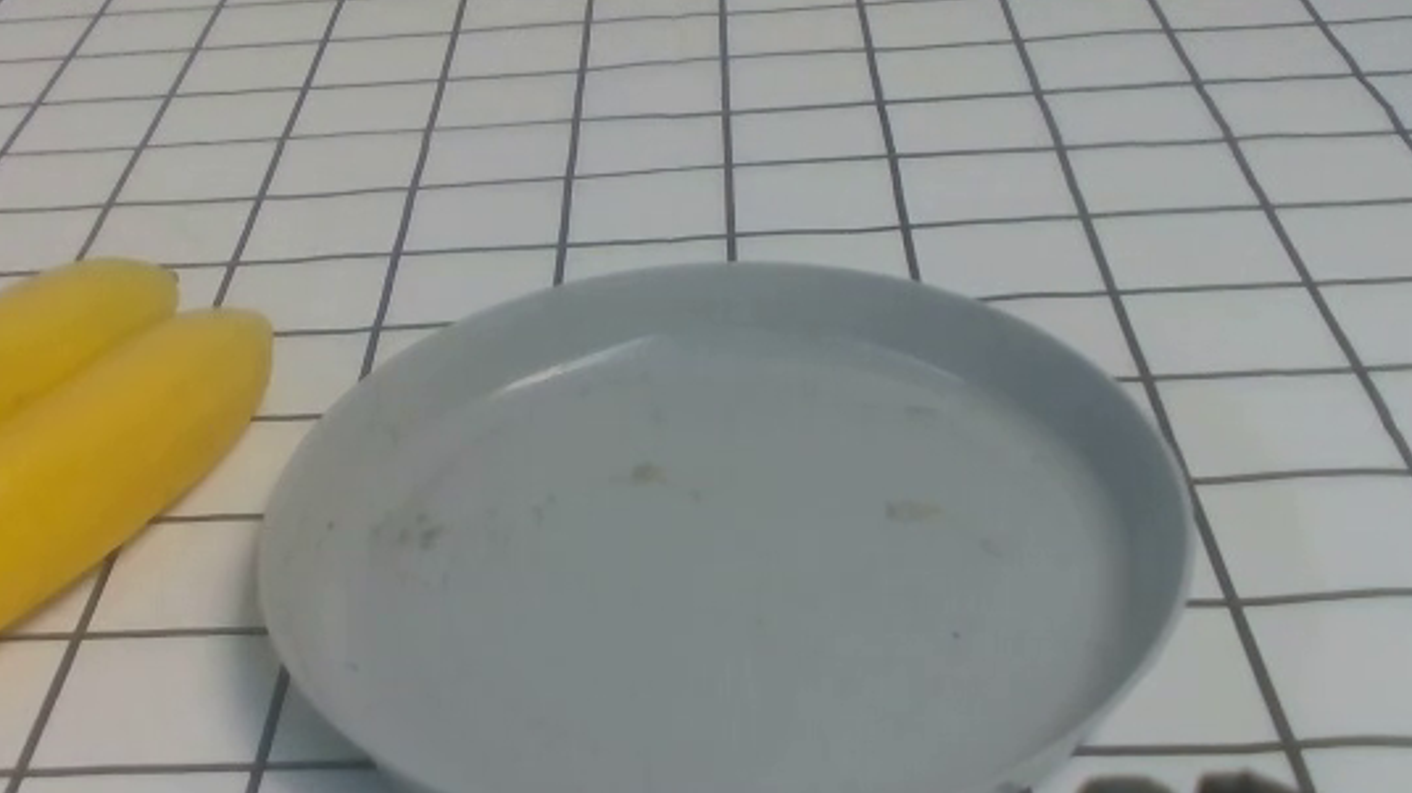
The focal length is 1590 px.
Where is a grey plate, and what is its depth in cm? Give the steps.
Location: (720, 573)
Edge pixels: (259, 570), (1186, 570)
Apparent span = 1186 - 259 = 927 px
Real span ~ 18.8 cm
Distance from the camera = focal length * real span / apparent span = 1590 * 18.8 / 927 = 32.2 cm
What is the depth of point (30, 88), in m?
0.59
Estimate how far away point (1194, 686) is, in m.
0.31
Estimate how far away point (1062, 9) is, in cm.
55.5
